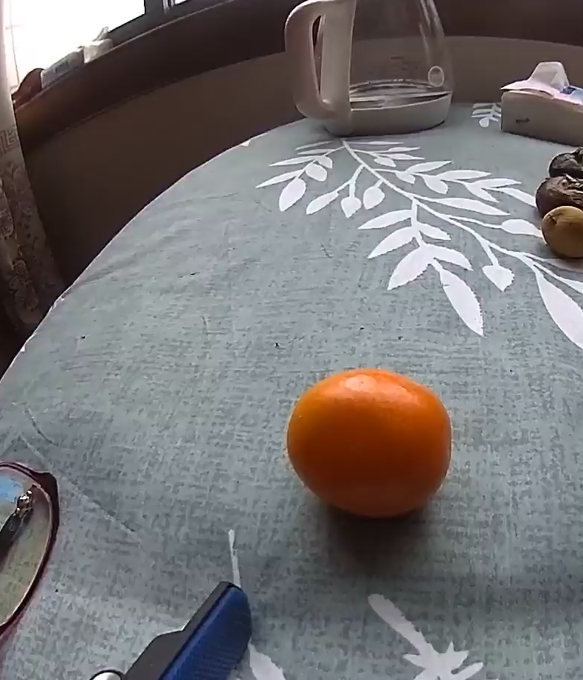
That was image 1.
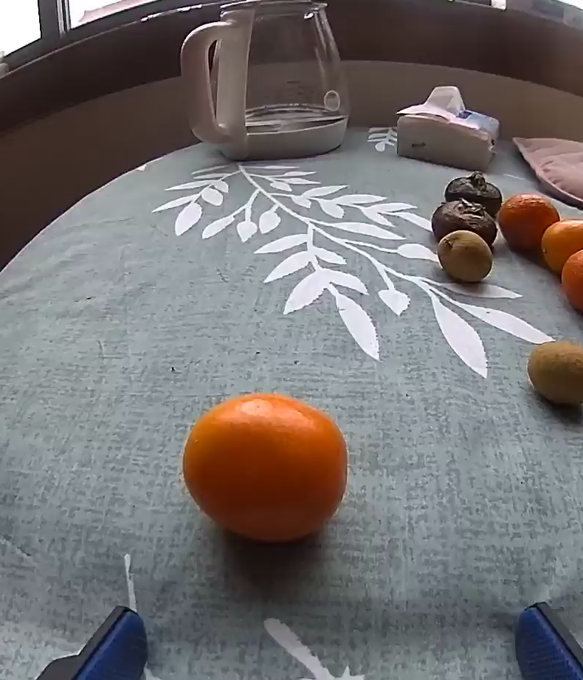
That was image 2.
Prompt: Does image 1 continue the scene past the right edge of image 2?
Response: no

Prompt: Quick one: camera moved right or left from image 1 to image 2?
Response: right

